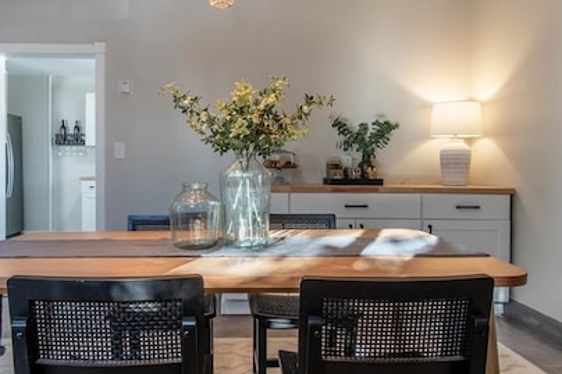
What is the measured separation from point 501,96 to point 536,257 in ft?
3.86

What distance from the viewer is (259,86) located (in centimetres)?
390

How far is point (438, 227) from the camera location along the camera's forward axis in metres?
3.53

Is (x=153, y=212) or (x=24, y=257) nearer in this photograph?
(x=24, y=257)

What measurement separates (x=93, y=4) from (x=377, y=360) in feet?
12.2

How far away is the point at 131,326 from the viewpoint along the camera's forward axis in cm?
99

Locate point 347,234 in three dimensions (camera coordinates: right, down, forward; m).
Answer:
(0.27, 0.20, 2.05)

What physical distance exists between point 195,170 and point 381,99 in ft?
5.24

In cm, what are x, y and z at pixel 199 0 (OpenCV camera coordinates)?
(-65, -147, 385)

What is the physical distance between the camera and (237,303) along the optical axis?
3475mm

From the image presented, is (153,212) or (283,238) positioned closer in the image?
(283,238)

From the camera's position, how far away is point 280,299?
2030 mm

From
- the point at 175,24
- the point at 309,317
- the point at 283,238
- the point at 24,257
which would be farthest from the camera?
the point at 175,24

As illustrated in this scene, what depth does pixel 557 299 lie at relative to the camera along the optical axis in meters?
3.03

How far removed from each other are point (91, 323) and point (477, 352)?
0.82 metres

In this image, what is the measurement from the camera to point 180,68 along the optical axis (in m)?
3.85

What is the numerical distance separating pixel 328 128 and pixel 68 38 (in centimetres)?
221

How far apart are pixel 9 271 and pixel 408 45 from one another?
351 cm

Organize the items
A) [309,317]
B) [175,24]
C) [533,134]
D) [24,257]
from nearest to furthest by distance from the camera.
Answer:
[309,317] < [24,257] < [533,134] < [175,24]

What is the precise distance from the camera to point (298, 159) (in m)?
3.95

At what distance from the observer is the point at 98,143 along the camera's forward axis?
382cm

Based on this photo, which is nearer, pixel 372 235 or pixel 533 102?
pixel 372 235

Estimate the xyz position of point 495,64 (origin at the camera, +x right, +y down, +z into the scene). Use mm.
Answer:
(1552, -885, 3713)
